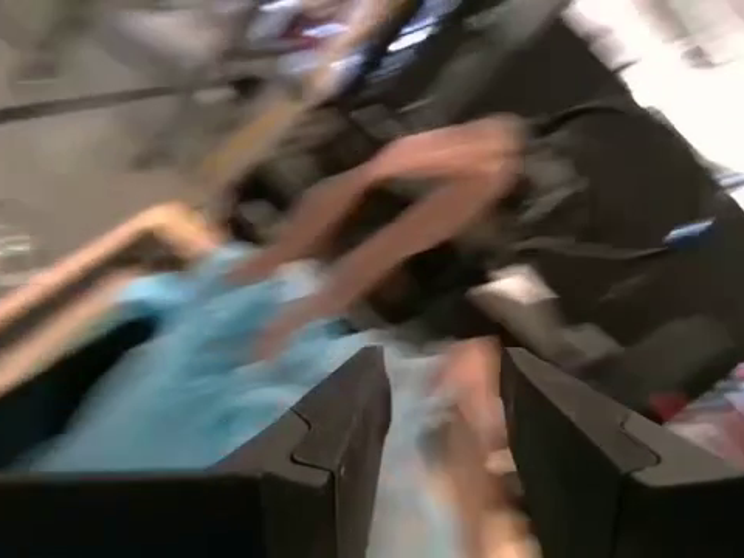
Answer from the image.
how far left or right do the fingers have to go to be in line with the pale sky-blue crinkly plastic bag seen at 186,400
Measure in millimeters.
left: 99
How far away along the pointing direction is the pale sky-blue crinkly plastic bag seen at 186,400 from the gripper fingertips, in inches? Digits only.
3.1
